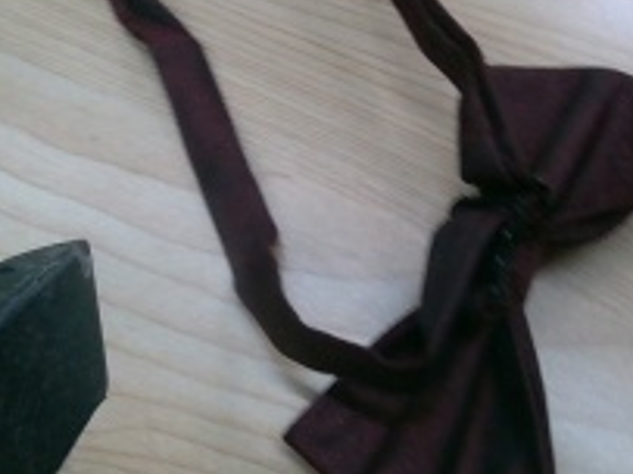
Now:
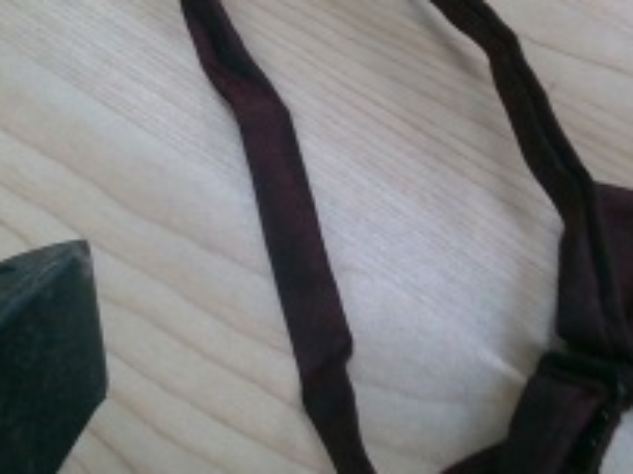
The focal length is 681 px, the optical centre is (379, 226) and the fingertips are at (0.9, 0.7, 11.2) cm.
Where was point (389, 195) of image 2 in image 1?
[302, 106]
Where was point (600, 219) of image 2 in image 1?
[491, 82]
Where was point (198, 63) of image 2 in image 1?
[113, 17]
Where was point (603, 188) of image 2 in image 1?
[497, 69]
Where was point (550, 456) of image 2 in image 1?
[459, 270]
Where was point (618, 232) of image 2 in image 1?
[517, 104]
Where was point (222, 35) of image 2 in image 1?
out of view
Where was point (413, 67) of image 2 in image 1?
out of view
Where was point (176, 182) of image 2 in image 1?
[100, 119]
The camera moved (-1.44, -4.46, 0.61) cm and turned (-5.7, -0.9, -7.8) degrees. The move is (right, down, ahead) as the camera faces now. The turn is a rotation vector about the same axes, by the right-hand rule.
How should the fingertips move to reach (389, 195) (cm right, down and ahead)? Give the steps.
In image 1: (302, 106)
Lens distortion: small
With the camera's turn undone = (302, 106) rotated by (5.7, 0.9, 7.8) degrees = (333, 26)
Parallax in y = 26 − 195 = -169 px
Pixels from centre = 26 − 226 = -200 px
Depth = (focal length × move down − pixels from centre × move ahead) ÷ parallax = (681 × (-4.46) − (-200) × 0.61) ÷ (-169) = (-3037.26 − (-122)) ÷ (-169) = -2915.26 ÷ (-169) = 17.3 cm
Right of the camera = (x − centre x) × depth ÷ focal length = (389 − 379) × 17.3 ÷ 681 = 0.3 cm
Down from the camera = (y − centre y) × depth ÷ focal length = (195 − 226) × 17.3 ÷ 681 = -0.8 cm
Offset = (right, down, depth) − fingertips = (0.3, -0.8, 17.3) − (0.9, 0.7, 11.2) = (-0.6, -1.5, 6.1) cm
Between the fingers? no
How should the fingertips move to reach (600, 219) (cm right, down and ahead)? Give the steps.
In image 1: (491, 82)
Lens distortion: small
With the camera's turn undone = (491, 82) rotated by (5.7, 0.9, 7.8) degrees = (529, 27)
Parallax in y = 27 − 219 = -192 px
Pixels from centre = 27 − 226 = -199 px
Depth = (focal length × move down − pixels from centre × move ahead) ÷ parallax = (681 × (-4.46) − (-199) × 0.61) ÷ (-192) = (-3037.26 − (-121.39)) ÷ (-192) = -2915.87 ÷ (-192) = 15.2 cm
Right of the camera = (x − centre x) × depth ÷ focal length = (600 − 379) × 15.2 ÷ 681 = 4.9 cm
Down from the camera = (y − centre y) × depth ÷ focal length = (219 − 226) × 15.2 ÷ 681 = -0.2 cm
Offset = (right, down, depth) − fingertips = (4.9, -0.2, 15.2) − (0.9, 0.7, 11.2) = (4.0, -0.9, 4.0) cm
Between the fingers? no
